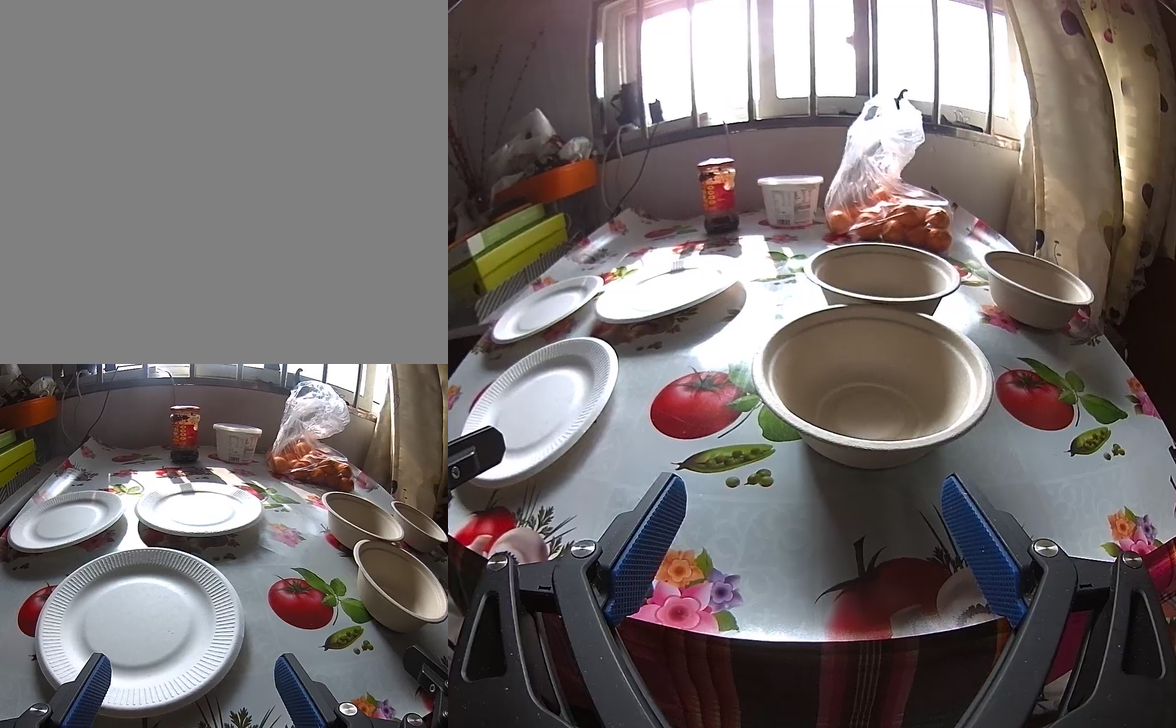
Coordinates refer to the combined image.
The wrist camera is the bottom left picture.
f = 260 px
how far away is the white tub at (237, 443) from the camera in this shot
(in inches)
That's 22.5in.
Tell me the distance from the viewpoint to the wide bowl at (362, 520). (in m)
Close to 0.370m.
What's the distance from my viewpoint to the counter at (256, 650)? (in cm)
18.8cm or so.
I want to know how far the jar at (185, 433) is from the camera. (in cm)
The jar at (185, 433) sits about 53.2cm away.
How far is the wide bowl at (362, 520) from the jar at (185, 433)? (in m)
My estimate is 0.398m.
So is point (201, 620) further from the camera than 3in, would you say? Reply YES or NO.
YES
